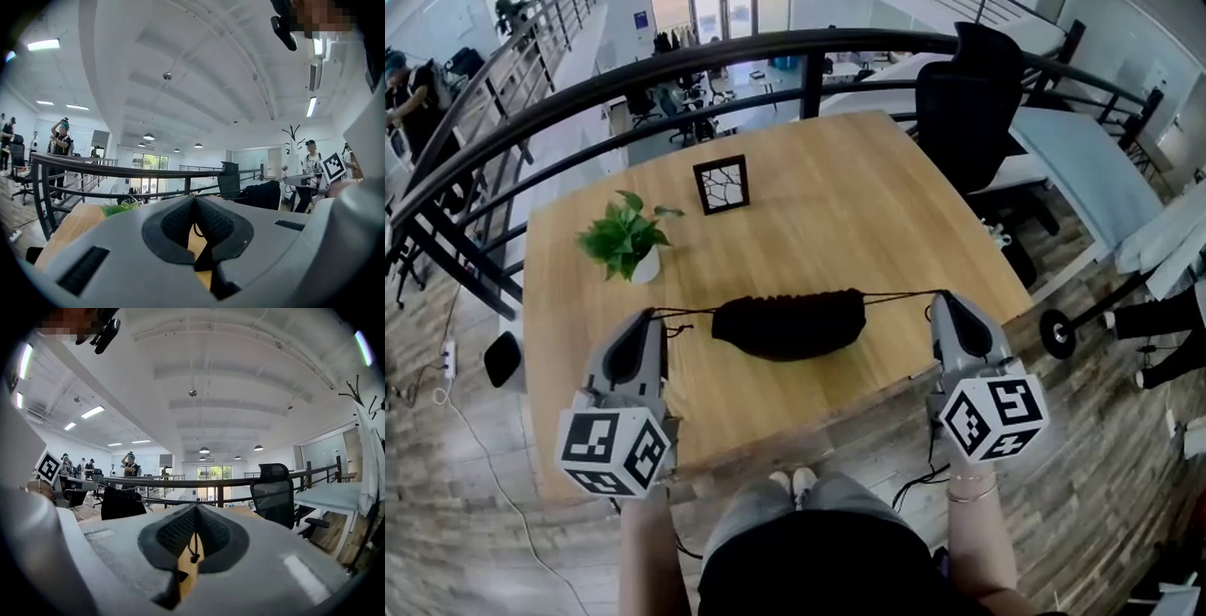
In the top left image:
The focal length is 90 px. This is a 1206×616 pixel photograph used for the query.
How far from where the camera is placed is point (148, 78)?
2335 millimetres

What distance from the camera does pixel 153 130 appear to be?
547.3cm

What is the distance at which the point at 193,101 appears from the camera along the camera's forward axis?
3.58 m

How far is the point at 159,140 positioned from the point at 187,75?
4.92 metres

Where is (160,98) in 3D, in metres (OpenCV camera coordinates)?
(-1.303, -2.162, 3.237)

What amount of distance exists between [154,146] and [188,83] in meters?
4.93

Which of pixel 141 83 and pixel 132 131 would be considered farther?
pixel 132 131

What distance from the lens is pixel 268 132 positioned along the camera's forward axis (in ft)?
11.94

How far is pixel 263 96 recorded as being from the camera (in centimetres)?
229.0

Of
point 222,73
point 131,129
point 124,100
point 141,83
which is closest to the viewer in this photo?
point 222,73

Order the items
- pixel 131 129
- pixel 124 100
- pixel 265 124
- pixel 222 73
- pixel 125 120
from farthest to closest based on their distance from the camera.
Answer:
1. pixel 131 129
2. pixel 125 120
3. pixel 265 124
4. pixel 124 100
5. pixel 222 73

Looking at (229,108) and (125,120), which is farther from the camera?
(125,120)

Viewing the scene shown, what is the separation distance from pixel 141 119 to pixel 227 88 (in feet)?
14.60

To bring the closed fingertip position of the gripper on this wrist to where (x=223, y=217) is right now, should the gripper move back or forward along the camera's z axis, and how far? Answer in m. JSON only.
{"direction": "back", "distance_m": 0.045}

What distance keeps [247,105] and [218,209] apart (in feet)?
14.57

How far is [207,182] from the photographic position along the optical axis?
511.6 cm

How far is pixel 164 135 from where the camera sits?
635.1cm

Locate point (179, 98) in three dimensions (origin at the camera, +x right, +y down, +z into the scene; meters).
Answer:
(-0.545, -2.114, 3.299)

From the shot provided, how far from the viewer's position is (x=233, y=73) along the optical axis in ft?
6.59

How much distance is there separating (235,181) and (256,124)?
4.46 m

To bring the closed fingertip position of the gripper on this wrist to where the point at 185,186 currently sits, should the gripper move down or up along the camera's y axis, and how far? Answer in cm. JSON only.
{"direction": "down", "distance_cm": 34.4}

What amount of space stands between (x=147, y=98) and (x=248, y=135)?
201.88 inches

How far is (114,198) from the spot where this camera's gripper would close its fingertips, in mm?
839

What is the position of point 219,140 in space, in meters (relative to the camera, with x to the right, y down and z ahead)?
(1.666, -0.679, 5.528)

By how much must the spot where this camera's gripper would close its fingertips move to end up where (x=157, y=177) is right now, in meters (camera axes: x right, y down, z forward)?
(-0.327, 0.185, 0.677)

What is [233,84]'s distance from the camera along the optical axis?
2402 millimetres

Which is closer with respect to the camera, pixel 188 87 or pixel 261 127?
pixel 188 87
